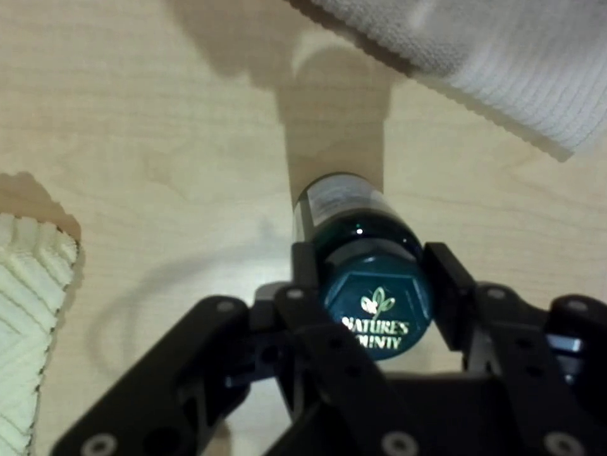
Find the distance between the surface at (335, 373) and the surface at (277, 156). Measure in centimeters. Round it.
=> Around 17 cm, point to point.
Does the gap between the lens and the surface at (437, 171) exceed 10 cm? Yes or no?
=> yes
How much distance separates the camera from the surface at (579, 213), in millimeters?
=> The surface at (579, 213) sits about 274 mm away.
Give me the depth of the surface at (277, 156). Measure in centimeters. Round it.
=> I'd estimate 25 cm.
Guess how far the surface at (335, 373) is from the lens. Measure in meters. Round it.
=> I'd say 0.09 m.
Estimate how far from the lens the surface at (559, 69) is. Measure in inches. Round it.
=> 9 in or so.
